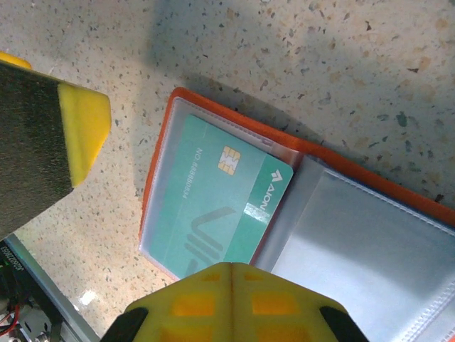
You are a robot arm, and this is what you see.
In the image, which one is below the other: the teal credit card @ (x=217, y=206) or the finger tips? the finger tips
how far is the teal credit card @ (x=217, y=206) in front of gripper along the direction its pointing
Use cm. 3.9
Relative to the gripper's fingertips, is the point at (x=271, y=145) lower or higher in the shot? higher
